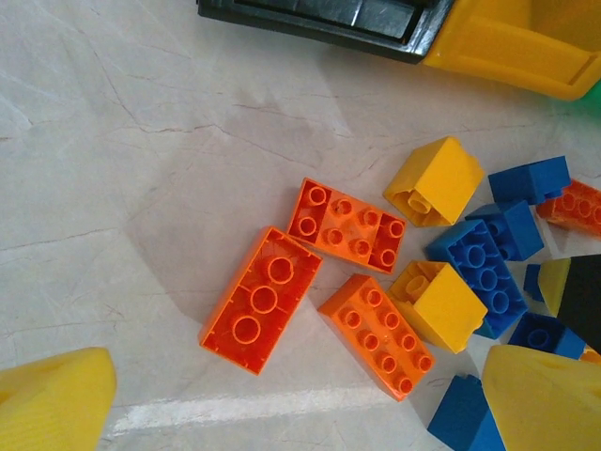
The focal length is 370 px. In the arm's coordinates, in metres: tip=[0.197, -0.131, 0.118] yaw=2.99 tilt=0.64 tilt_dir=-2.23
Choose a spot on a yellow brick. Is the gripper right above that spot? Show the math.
Yellow brick: at (439, 178)
Going straight down, the gripper lands at: (236, 318)
Gap right in the image: about 0.106 m
Gap up in the image: about 0.070 m
Image right, in the arm's axes = (cos(yaw), sin(yaw)) = (cos(2.99), sin(2.99)) = (-0.989, 0.151)
Image up, in the arm's axes = (-sin(yaw), cos(yaw)) = (-0.151, -0.989)
Move = gap right * image right + gap up * image up = 0.106 * (-0.989, 0.151) + 0.070 * (-0.151, -0.989) = (-0.115, -0.053) m
New position = tip + move = (0.197, -0.131) + (-0.115, -0.053) = (0.082, -0.184) m
Distance to move = sqrt((-0.115)^2 + (-0.053)^2) = 0.127 m
Lined up (within 0.02 m)? 0.127 >= 0.02, so no
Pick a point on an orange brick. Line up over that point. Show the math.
Orange brick: at (378, 335)
Going straight down, the gripper lands at: (236, 318)
Gap right in the image: about 0.075 m
Gap up in the image: about -0.014 m
Image right, in the arm's axes = (cos(yaw), sin(yaw)) = (cos(2.99), sin(2.99)) = (-0.989, 0.151)
Image up, in the arm's axes = (-sin(yaw), cos(yaw)) = (-0.151, -0.989)
Move = gap right * image right + gap up * image up = 0.075 * (-0.989, 0.151) + (-0.014) * (-0.151, -0.989) = (-0.072, 0.025) m
New position = tip + move = (0.197, -0.131) + (-0.072, 0.025) = (0.125, -0.106) m
Distance to move = sqrt((-0.072)^2 + 0.025^2) = 0.076 m
Lined up before the move (within 0.02 m)? 0.076 >= 0.02, so no
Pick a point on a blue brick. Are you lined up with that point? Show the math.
Blue brick: at (462, 423)
Going straight down, the gripper lands at: (236, 318)
Gap right in the image: about 0.128 m
Gap up in the image: about -0.067 m
Image right, in the arm's axes = (cos(yaw), sin(yaw)) = (cos(2.99), sin(2.99)) = (-0.989, 0.151)
Image up, in the arm's axes = (-sin(yaw), cos(yaw)) = (-0.151, -0.989)
Move = gap right * image right + gap up * image up = 0.128 * (-0.989, 0.151) + (-0.067) * (-0.151, -0.989) = (-0.116, 0.086) m
New position = tip + move = (0.197, -0.131) + (-0.116, 0.086) = (0.081, -0.045) m
Distance to move = sqrt((-0.116)^2 + 0.086^2) = 0.144 m
Lined up (within 0.02 m)? 0.144 >= 0.02, so no
